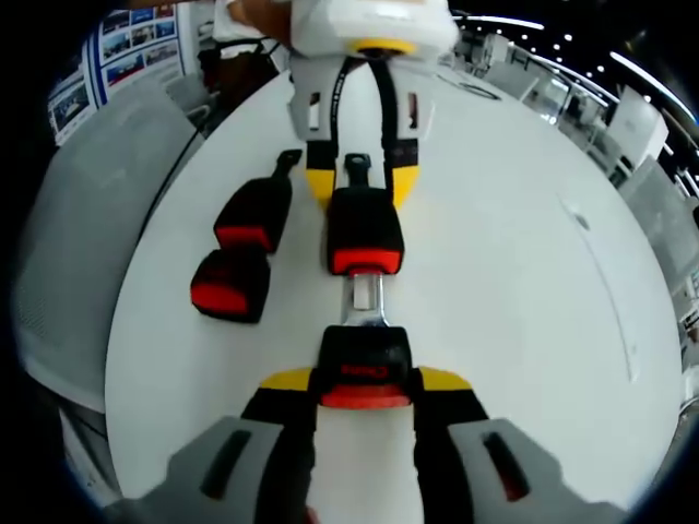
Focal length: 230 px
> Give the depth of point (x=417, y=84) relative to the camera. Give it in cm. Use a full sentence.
The distance from the camera to point (x=417, y=84) is 11.4 centimetres.
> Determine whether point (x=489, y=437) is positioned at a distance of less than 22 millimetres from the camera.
no
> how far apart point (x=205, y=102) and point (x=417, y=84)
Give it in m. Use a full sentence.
The distance separating point (x=205, y=102) and point (x=417, y=84) is roughly 2.259 metres.
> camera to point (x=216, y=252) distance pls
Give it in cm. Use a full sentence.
Relative to the camera, point (x=216, y=252) sits at a depth of 14.0 centimetres.
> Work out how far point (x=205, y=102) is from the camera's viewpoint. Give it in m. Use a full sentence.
Point (x=205, y=102) appears at a camera distance of 1.307 metres.
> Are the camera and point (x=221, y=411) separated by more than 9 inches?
no
